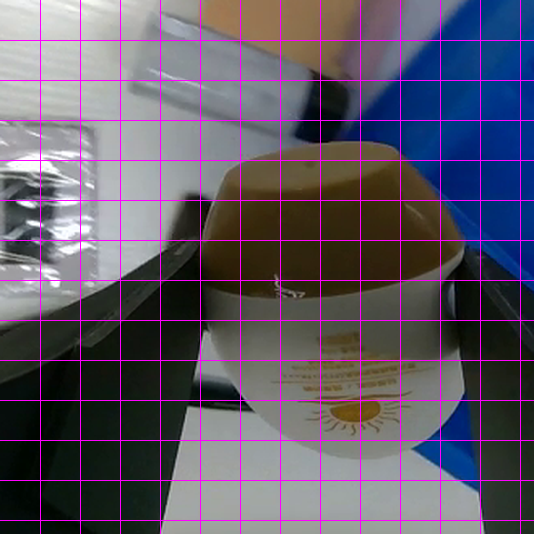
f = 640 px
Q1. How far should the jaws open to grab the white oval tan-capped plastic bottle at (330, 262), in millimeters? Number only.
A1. 52

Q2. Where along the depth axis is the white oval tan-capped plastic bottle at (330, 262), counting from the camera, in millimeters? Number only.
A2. 121

